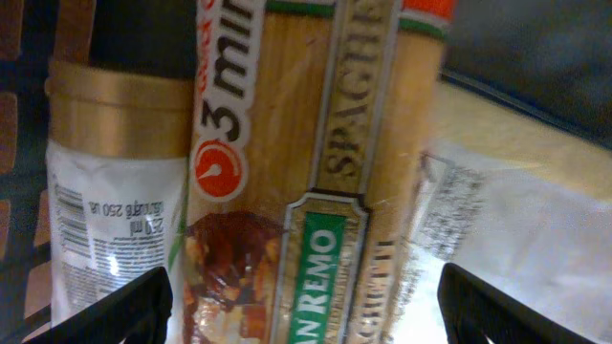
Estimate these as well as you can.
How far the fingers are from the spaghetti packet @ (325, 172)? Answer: approx 3.5 centimetres
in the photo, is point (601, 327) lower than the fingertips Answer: yes
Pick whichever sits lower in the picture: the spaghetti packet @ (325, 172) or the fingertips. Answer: the fingertips
